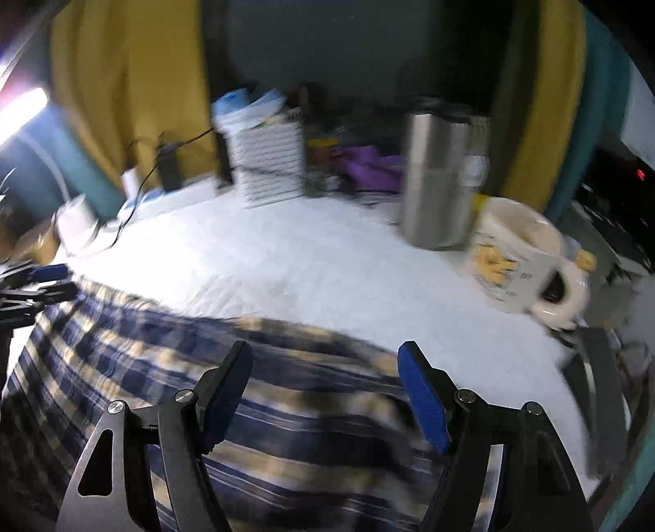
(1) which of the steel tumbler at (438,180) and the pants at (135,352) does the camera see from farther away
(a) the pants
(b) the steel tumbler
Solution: (b)
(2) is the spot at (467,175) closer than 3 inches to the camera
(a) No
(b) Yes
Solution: (a)
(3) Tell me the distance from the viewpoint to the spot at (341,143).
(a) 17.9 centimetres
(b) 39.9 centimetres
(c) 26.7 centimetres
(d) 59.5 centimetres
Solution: (b)
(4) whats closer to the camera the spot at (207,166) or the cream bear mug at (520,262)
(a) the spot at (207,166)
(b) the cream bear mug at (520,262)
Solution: (b)
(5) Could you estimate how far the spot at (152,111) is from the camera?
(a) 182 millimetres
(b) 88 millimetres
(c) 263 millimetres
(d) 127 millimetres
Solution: (c)
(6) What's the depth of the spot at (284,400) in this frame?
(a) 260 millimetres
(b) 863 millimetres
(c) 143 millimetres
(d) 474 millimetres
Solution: (c)
